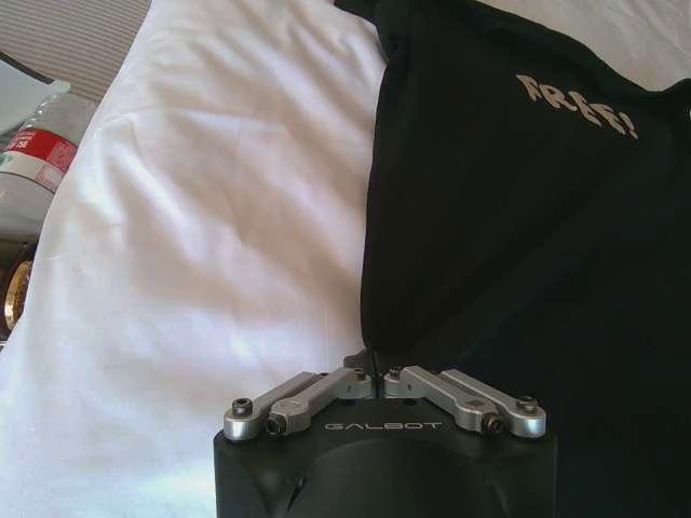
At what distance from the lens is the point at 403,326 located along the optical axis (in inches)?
10.46

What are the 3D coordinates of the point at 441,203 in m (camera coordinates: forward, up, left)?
(0.331, 0.048, -0.073)

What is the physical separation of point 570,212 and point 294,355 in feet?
0.923

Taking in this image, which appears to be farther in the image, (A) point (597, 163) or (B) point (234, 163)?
(A) point (597, 163)

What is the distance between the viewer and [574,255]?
1.136 ft

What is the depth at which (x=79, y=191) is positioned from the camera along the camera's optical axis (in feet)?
0.893

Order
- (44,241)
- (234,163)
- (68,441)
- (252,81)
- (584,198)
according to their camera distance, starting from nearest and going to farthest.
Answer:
(68,441)
(44,241)
(234,163)
(252,81)
(584,198)

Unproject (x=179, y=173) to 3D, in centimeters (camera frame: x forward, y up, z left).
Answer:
(27.9, 6.1, 11.0)

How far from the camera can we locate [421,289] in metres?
0.283

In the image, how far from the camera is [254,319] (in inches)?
9.43

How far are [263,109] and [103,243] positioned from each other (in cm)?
15.9

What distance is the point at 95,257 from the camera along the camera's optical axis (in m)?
0.240

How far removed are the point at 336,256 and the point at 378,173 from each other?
0.084 meters

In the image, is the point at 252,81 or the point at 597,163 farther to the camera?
the point at 597,163

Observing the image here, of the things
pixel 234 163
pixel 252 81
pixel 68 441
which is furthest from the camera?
pixel 252 81

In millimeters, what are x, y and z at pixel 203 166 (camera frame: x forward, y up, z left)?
(287, 67, 97)

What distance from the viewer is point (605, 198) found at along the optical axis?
395mm

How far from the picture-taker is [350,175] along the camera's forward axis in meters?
0.326

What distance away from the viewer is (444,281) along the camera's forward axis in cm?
29.4

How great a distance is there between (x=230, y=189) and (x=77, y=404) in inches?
5.98

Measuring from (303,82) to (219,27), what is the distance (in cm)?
9.0

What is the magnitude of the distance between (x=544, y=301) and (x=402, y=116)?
0.191m

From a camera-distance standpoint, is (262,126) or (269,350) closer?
(269,350)
